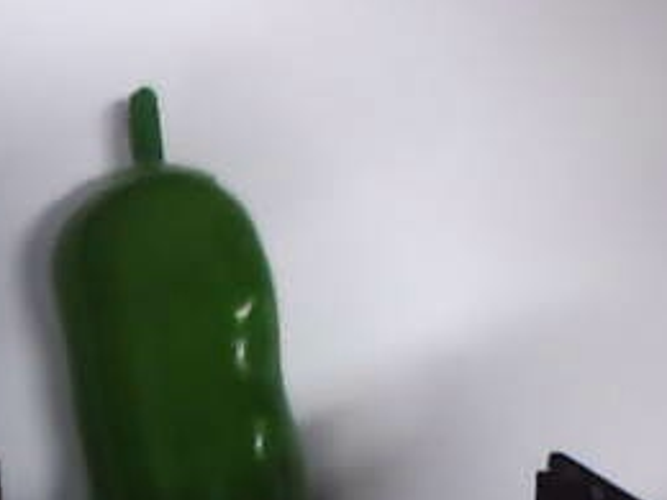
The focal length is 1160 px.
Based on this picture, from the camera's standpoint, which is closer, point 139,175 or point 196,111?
point 139,175

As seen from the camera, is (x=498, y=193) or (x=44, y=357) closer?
(x=44, y=357)

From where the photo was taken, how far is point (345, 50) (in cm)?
21.8

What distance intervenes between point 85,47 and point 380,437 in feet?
0.29

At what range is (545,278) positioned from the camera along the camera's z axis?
21.0cm

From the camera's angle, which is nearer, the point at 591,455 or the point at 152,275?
the point at 152,275

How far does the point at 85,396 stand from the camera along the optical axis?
0.17 metres

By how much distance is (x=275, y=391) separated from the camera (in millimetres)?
175

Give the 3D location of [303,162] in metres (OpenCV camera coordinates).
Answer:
(-0.005, -0.016, 0.209)

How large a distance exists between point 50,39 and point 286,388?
0.08m

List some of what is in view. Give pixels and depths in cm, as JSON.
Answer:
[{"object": "cucumber", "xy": [193, 470], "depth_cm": 16.2}]

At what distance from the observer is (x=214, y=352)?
0.17 m

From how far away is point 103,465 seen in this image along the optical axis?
16.6 centimetres

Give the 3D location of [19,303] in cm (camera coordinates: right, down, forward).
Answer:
(-5.2, 0.9, 19.1)

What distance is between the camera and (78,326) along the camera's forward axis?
0.17 meters

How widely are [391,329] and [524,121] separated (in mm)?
49

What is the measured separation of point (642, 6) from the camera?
0.759ft

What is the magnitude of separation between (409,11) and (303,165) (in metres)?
0.04
